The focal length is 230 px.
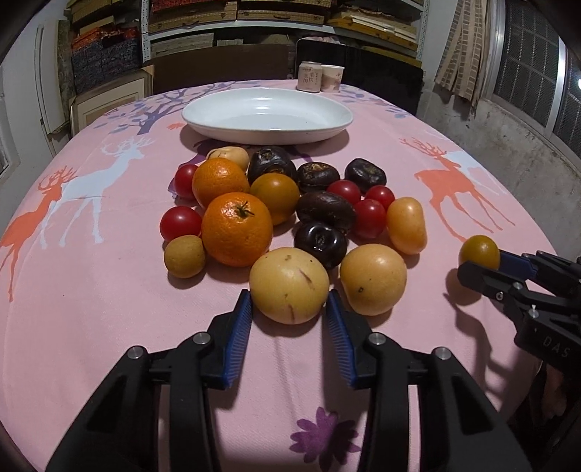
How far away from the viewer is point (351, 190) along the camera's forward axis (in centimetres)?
17.8

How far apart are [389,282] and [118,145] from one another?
406mm

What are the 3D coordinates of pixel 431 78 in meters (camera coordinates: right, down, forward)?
(1.094, -1.231, 1.186)

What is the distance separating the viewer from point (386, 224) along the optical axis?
162 mm

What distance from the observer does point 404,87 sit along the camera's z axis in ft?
4.12

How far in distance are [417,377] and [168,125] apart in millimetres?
441

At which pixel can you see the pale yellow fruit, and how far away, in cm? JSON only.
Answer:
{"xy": [288, 285], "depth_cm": 10.4}

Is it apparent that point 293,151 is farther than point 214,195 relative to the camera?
Yes

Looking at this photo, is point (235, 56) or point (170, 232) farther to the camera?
point (235, 56)

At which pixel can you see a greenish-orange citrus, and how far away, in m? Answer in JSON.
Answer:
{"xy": [478, 251], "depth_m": 0.117}

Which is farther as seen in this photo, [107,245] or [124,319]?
[107,245]

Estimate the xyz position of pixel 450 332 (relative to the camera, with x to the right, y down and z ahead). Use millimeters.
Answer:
(112, 67, 119)

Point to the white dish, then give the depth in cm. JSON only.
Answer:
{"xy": [268, 117], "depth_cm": 33.4}

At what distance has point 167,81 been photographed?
3.207 feet

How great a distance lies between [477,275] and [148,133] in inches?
17.74

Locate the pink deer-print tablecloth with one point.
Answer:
[89,292]

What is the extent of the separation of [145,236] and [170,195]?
52mm

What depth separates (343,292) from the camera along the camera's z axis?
0.456 ft

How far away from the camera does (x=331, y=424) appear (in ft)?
0.27

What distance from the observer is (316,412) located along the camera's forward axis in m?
0.09

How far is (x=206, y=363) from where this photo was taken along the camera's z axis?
0.07 metres
